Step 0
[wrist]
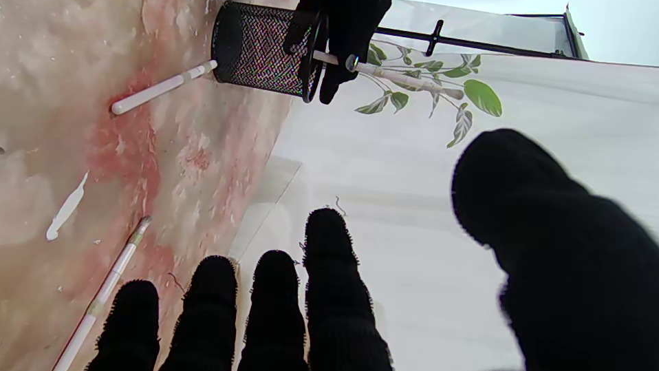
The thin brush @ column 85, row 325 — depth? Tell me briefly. About 24.3 centimeters from the camera.
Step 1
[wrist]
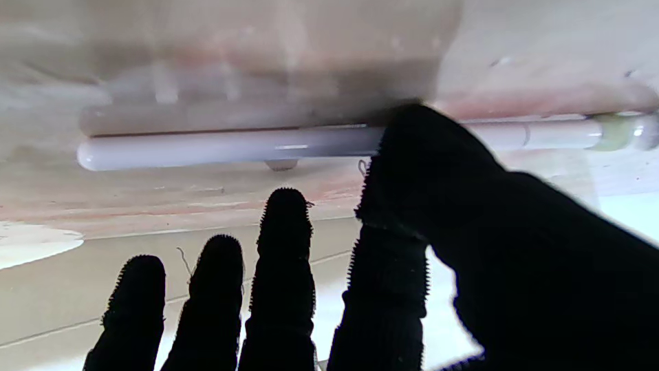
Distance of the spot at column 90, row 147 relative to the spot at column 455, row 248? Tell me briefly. About 8.2 centimeters apart.
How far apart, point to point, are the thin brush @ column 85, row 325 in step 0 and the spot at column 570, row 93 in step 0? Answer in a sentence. They're about 115.8 centimeters apart.
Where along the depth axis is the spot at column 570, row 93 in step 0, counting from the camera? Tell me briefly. Approximately 104.2 centimeters.
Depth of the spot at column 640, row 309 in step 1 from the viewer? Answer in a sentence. It's 5.2 centimeters away.
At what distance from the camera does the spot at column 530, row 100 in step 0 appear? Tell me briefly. 100.5 centimeters.
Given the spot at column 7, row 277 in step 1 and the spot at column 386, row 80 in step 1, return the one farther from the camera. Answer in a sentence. The farther one is the spot at column 7, row 277 in step 1.
